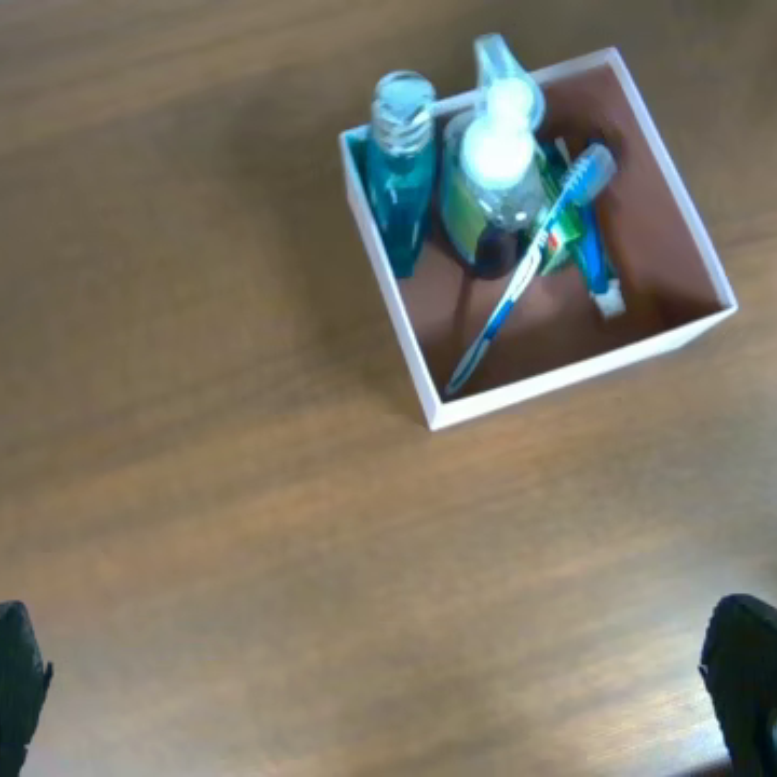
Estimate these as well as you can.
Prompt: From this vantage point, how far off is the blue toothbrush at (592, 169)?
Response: The blue toothbrush at (592, 169) has a depth from the camera of 457 mm.

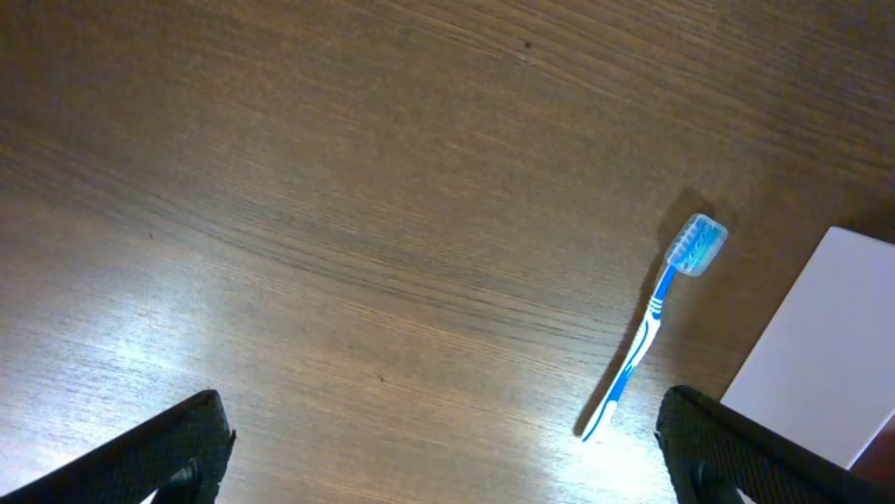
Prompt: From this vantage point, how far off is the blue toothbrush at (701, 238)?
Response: The blue toothbrush at (701, 238) has a depth from the camera of 278 mm.

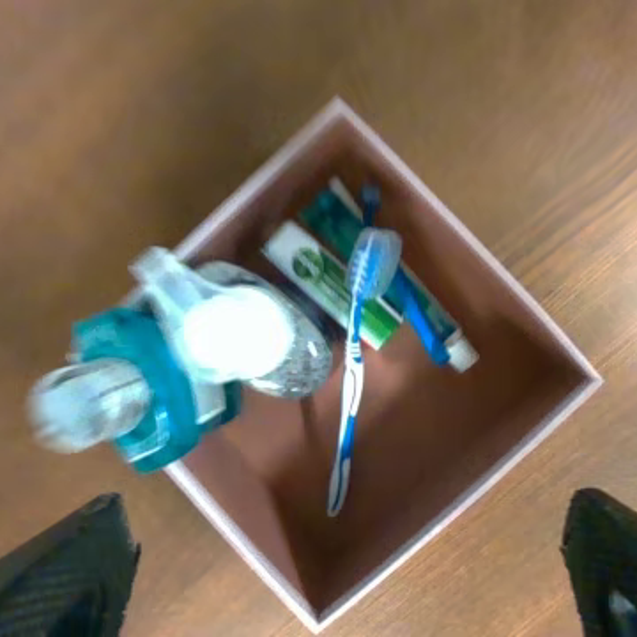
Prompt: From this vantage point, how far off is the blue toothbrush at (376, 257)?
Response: The blue toothbrush at (376, 257) has a depth from the camera of 303 mm.

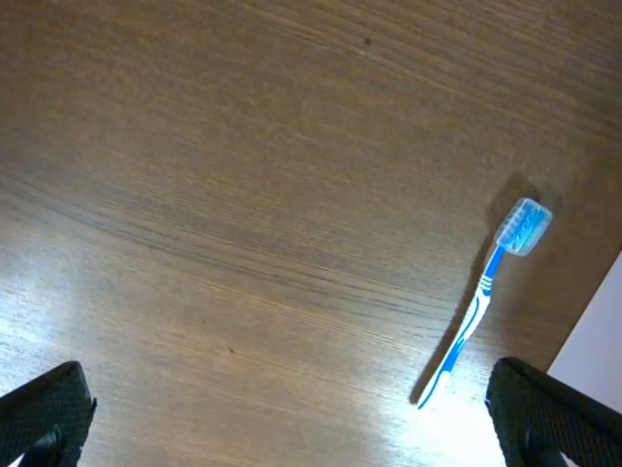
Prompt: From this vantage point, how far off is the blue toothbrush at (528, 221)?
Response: The blue toothbrush at (528, 221) has a depth from the camera of 275 mm.

